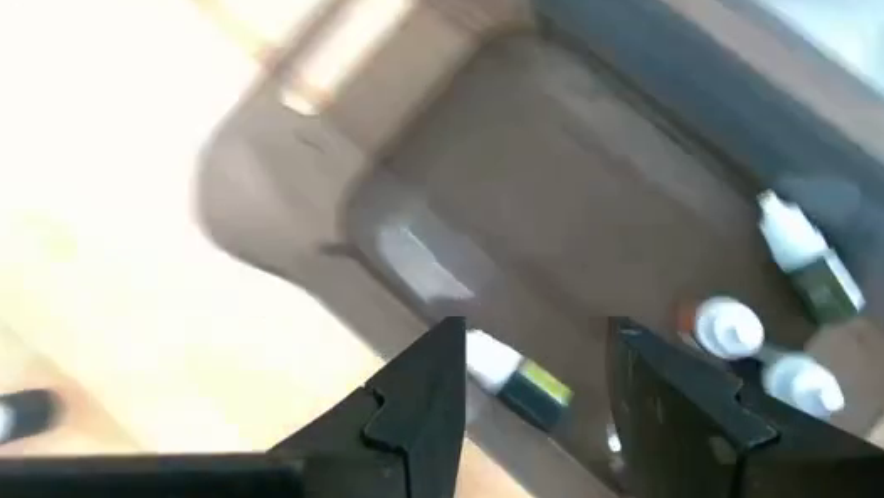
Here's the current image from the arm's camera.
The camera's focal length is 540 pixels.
**What is the projected distance from the fingertips to the tiny bottle at pixel 807,259 along the approach direction in cm? Digits only.**
8.0

**Need the left-right offset of the tiny bottle at pixel 807,259 wrt the fingertips. Give it in cm. Digits only. Positive means right.**
10.1

